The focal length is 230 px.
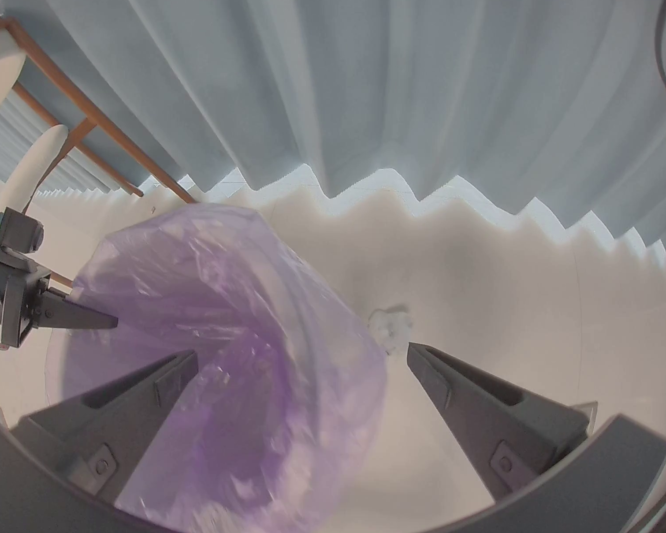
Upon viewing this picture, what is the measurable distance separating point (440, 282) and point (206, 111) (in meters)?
0.577

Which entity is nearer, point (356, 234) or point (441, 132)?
point (441, 132)

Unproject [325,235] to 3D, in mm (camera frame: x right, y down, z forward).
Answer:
(-17, -75, 541)

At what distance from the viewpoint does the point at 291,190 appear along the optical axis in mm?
599

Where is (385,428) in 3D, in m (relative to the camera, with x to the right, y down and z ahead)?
(0.108, 0.311, 0.393)

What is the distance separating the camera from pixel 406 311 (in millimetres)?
462

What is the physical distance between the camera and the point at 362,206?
555 millimetres

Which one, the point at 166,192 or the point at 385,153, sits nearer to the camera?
the point at 385,153

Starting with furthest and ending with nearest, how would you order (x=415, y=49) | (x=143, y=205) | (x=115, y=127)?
1. (x=143, y=205)
2. (x=115, y=127)
3. (x=415, y=49)

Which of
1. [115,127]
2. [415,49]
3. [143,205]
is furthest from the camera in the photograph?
[143,205]

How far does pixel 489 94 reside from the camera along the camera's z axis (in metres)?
0.280

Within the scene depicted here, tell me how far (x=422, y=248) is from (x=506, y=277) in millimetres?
206

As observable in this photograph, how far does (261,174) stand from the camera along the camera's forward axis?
1.736 feet

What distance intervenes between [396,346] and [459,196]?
0.407 metres

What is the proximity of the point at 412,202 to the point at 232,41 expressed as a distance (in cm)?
50.6

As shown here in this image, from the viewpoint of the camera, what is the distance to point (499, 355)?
15.97 inches

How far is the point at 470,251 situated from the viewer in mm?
483

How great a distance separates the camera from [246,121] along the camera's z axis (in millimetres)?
382

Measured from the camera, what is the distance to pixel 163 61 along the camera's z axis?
261 mm

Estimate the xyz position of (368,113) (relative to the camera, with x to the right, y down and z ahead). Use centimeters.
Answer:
(7.3, -27.9, 36.9)

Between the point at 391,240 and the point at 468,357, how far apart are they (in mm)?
295

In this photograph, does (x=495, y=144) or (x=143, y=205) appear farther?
(x=143, y=205)

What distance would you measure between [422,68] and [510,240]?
0.429m
